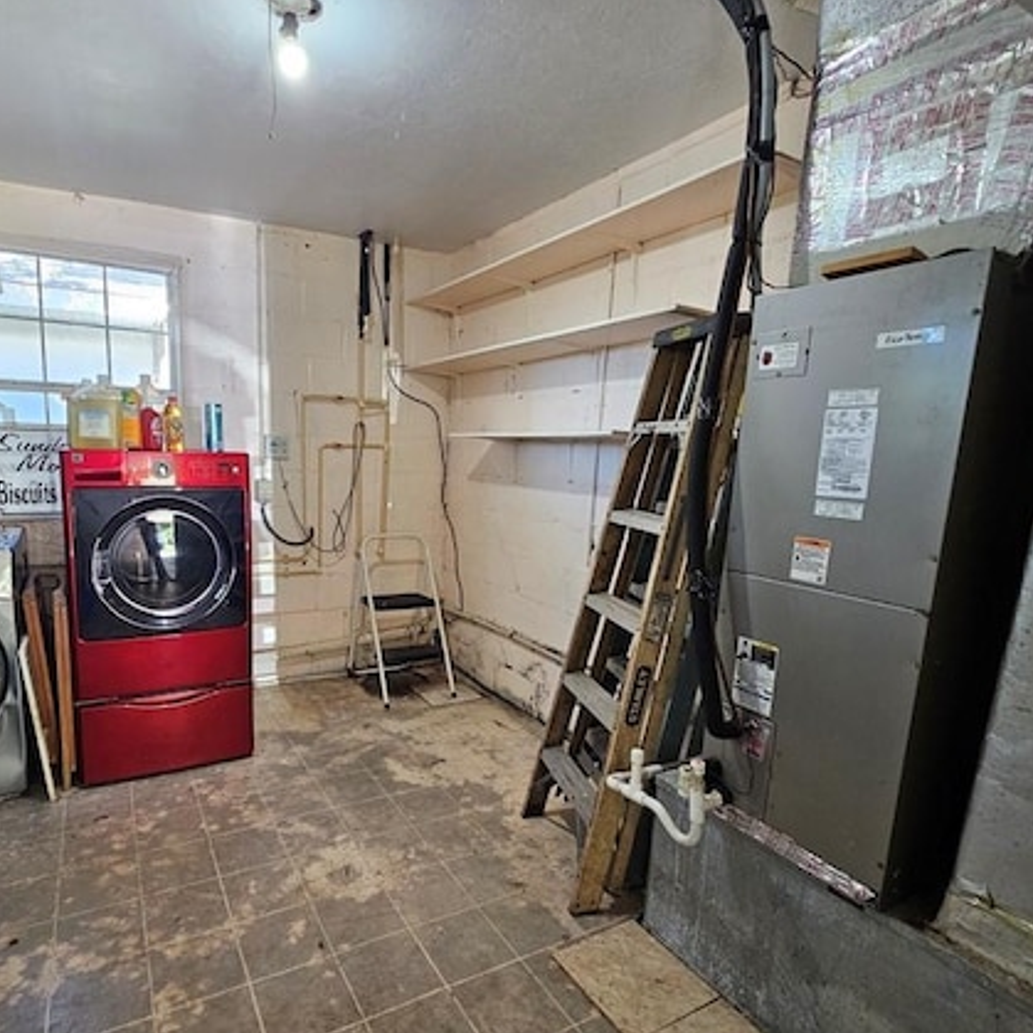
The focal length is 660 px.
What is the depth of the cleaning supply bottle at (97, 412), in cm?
278.5
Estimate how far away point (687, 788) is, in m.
1.650
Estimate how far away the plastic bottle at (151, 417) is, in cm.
286.3
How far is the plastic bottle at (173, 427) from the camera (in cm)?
287.3
